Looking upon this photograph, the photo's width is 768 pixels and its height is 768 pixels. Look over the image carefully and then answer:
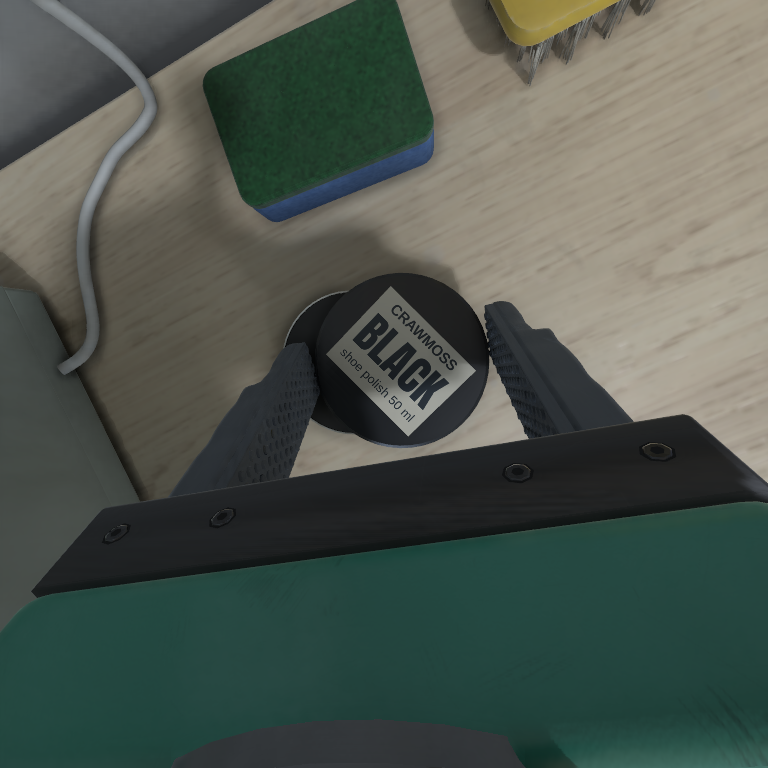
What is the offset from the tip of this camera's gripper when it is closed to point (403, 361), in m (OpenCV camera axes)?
(0.002, 0.006, -0.005)

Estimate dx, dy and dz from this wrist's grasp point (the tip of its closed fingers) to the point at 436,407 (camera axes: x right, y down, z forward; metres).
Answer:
(0.016, 0.025, -0.005)

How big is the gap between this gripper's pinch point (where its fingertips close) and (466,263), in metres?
0.070

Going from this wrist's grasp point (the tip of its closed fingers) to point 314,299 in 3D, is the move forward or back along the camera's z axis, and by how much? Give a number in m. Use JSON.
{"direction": "forward", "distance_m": 0.047}

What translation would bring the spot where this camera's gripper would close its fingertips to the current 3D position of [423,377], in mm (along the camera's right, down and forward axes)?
(11, 12, -5)

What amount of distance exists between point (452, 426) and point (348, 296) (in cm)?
7.1

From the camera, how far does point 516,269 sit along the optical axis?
21.8cm

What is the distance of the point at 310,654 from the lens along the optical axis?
1.89 inches

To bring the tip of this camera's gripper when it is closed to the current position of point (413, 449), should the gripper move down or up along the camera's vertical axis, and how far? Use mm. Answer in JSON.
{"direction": "down", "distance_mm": 51}

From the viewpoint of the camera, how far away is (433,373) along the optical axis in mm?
179

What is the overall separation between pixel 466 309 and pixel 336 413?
71mm

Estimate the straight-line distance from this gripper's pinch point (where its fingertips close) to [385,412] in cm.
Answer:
2.8

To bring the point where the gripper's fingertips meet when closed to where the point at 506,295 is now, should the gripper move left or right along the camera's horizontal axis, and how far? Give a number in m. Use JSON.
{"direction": "right", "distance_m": 0.057}

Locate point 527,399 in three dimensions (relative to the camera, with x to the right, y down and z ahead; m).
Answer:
(0.040, 0.004, 0.118)

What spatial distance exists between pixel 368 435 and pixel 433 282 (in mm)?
70

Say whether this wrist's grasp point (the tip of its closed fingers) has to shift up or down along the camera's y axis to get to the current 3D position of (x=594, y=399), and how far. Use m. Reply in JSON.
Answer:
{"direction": "down", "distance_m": 0.019}

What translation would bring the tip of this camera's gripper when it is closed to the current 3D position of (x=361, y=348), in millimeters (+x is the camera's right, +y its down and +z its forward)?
(-16, 0, -3)

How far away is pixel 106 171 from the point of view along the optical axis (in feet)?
0.753

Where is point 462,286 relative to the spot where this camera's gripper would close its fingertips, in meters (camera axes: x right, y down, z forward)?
(0.035, -0.036, 0.037)

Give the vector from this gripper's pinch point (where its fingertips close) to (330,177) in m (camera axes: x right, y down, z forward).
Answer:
(-0.031, -0.080, 0.010)
